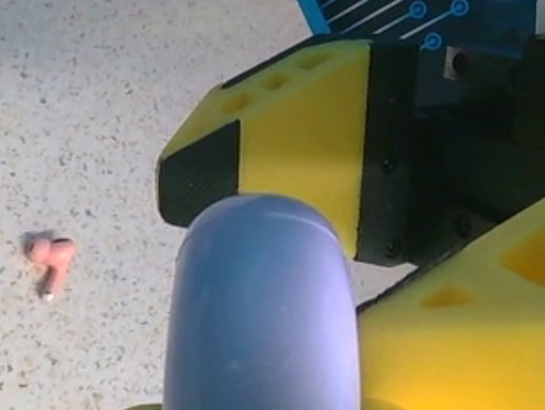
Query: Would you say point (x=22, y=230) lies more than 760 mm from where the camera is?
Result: No
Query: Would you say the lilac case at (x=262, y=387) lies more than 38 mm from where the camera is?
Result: Yes
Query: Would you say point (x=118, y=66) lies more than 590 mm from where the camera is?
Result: No
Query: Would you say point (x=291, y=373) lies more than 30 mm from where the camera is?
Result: Yes
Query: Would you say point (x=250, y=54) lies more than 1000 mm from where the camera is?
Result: No
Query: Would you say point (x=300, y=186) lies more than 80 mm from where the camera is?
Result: Yes
